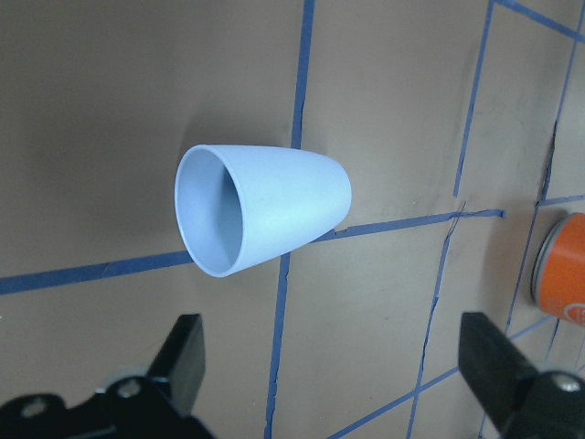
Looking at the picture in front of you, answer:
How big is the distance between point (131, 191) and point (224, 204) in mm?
60

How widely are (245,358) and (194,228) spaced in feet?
0.462

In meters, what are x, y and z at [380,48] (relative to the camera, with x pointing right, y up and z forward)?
(0.069, 0.145, 0.366)

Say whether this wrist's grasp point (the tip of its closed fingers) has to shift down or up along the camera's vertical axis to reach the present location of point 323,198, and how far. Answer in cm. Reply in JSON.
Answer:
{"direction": "up", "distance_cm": 5.2}

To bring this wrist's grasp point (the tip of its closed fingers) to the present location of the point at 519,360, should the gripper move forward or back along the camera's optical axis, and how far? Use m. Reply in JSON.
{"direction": "back", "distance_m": 0.049}

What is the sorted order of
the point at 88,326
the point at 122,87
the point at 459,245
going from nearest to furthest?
the point at 122,87 < the point at 88,326 < the point at 459,245

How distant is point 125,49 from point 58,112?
52 mm

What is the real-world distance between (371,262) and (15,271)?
30.5cm

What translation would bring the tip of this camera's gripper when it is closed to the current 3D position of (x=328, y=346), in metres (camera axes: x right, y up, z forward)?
(0.017, -0.089, 0.268)

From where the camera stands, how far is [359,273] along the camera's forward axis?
0.428 m

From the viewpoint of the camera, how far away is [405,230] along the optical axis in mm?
457

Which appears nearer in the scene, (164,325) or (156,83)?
(156,83)

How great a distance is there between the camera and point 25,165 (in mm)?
228

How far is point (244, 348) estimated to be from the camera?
0.358 metres

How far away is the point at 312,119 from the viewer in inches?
13.41

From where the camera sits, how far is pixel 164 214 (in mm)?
284

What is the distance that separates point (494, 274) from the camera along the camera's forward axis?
2.050 feet

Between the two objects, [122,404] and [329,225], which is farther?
[329,225]

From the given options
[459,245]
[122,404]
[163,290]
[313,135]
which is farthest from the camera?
[459,245]

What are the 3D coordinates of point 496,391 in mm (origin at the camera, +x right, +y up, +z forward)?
(53, -47, 116)

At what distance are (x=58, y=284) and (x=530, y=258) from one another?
2.221 ft

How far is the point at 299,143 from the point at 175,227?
0.117 meters

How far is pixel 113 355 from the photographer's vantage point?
0.287m

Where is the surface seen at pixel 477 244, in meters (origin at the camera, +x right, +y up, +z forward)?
(0.235, -0.036, 0.567)

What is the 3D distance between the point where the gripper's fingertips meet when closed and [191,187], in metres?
0.155

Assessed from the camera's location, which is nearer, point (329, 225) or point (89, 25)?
point (89, 25)

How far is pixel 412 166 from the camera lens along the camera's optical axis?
1.432 ft
